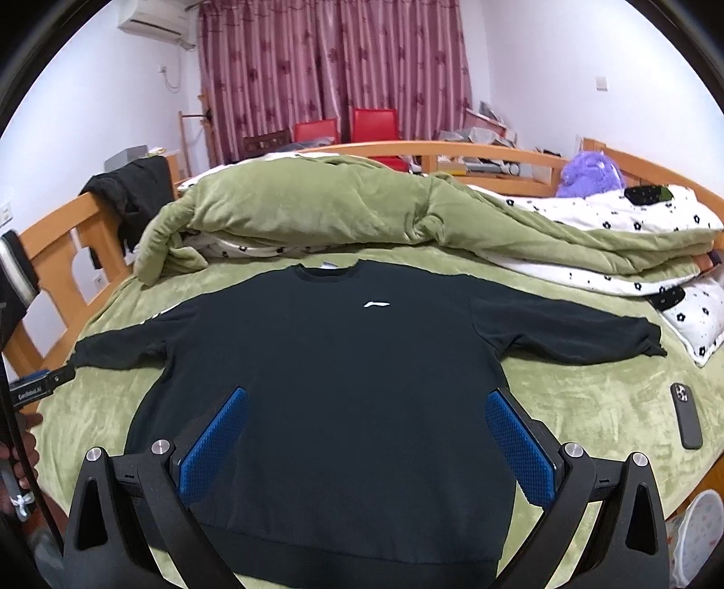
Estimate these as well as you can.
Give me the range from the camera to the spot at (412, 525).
21.9 cm

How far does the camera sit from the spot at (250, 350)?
44.6 cm

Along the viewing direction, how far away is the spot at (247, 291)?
59.8 cm

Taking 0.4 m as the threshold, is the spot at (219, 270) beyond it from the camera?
yes

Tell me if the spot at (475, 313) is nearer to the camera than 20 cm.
no

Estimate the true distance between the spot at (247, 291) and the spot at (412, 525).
56.1 cm

